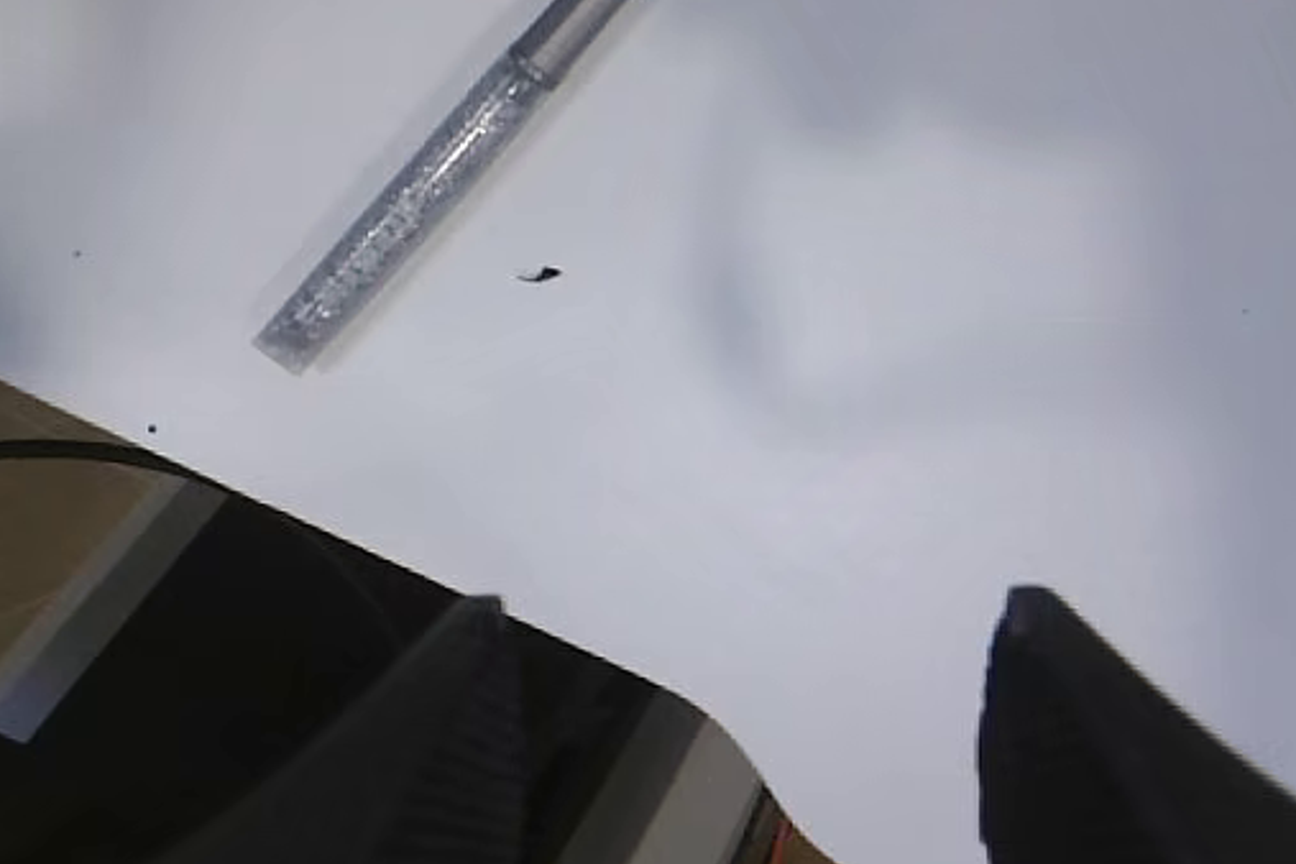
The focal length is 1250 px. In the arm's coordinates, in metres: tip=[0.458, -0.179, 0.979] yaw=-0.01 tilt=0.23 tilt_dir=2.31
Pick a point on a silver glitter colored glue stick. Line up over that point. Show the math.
Silver glitter colored glue stick: at (538, 60)
Spot straight below the gripper: (850, 270)
Gap right in the image ≈ -0.072 m
Gap up in the image ≈ 0.048 m
Image right, in the arm's axes = (cos(yaw), sin(yaw)) = (cos(-0.01), sin(-0.01)) = (1.000, -0.010)
Image up, in the arm's axes = (-sin(yaw), cos(yaw)) = (0.010, 1.000)
Move = gap right × image right + gap up × image up = -0.072 × (1.000, -0.010) + 0.048 × (0.010, 1.000) = (-0.072, 0.049) m
New position = tip + move = (0.458, -0.179) + (-0.072, 0.049) = (0.386, -0.130) m
Length of the move = √((-0.072)² + 0.049²) = 0.087 m
Lined up before the move (within 0.02 m)? 0.087 ≥ 0.02, so no
